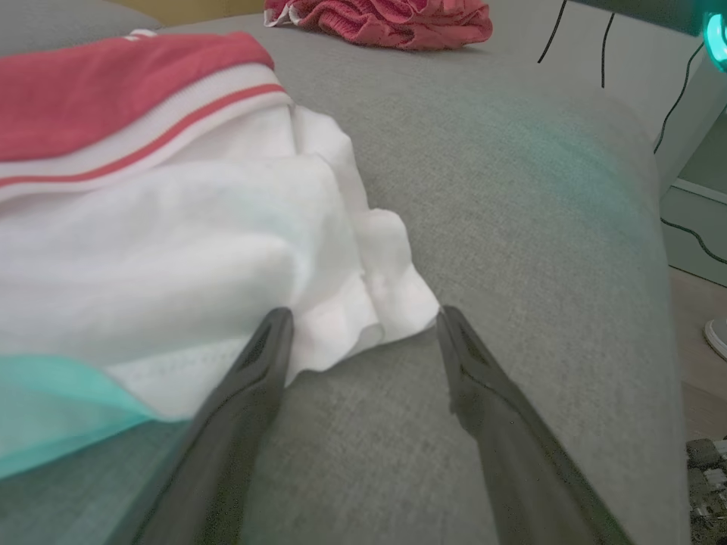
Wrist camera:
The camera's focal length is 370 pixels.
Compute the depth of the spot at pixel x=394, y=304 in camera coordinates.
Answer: It's 108 mm away.
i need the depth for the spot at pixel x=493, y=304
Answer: Roughly 128 mm.
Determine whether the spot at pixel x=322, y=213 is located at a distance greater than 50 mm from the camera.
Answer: yes
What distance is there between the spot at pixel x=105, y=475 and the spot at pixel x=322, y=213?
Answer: About 76 mm.
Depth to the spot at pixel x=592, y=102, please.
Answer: 313 mm, roughly.
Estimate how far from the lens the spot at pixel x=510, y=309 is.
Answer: 128 mm.
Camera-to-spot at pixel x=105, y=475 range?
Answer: 71 mm or so.
